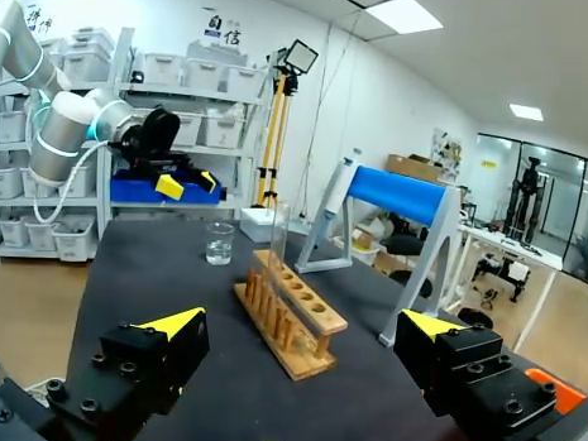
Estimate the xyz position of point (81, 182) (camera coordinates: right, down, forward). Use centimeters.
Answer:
(-154.7, -27.1, 146.9)

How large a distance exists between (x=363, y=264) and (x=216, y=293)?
1.354ft

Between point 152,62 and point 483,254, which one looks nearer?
point 152,62

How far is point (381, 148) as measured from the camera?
11.258 feet

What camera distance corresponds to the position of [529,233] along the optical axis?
212.6cm

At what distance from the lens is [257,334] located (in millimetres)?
391

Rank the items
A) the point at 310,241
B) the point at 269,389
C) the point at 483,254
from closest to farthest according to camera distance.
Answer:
the point at 269,389 → the point at 310,241 → the point at 483,254

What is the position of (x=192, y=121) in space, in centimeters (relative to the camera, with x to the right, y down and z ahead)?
(-70.2, -67.7, 166.2)

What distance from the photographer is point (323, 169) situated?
3065 mm

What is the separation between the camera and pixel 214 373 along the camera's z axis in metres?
0.30

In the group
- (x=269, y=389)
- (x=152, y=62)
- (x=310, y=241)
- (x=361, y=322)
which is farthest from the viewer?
(x=152, y=62)

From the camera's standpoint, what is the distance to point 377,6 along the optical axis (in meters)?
1.87

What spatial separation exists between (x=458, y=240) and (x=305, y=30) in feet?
8.44

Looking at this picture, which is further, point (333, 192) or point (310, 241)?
point (310, 241)

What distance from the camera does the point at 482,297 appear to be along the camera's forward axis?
2.18m

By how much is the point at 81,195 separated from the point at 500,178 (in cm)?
678.9

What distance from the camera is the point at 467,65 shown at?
2.52 meters

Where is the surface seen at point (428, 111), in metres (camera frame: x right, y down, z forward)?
(2.191, -1.795, 3.735)

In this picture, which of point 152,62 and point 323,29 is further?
point 323,29

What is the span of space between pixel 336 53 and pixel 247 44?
1.10m

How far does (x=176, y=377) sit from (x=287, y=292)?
314 millimetres

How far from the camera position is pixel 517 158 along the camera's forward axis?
407.1 centimetres

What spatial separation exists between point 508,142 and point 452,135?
166.6 centimetres
